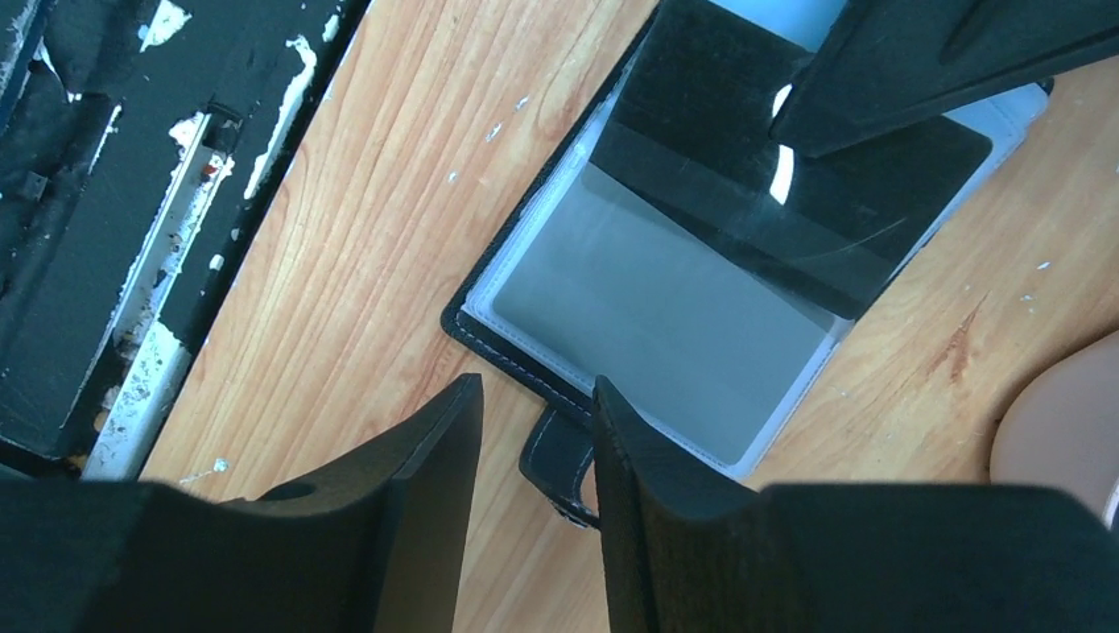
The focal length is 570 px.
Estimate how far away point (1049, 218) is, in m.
0.17
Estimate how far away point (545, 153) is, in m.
0.16
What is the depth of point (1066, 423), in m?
0.16
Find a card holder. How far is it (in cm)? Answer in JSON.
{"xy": [697, 251], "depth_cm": 15.4}
